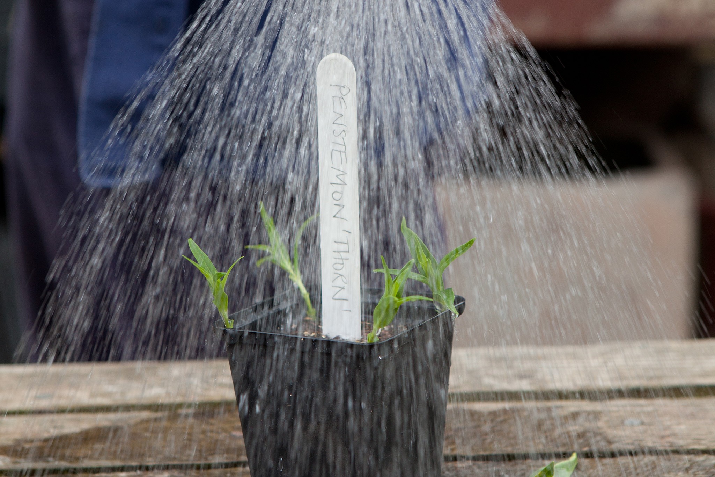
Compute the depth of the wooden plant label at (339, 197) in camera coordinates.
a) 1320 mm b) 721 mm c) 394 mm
c
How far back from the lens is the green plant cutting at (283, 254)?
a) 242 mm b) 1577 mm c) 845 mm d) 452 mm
d
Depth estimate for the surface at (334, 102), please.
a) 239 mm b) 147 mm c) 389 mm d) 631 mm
c
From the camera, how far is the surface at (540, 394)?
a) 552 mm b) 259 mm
a
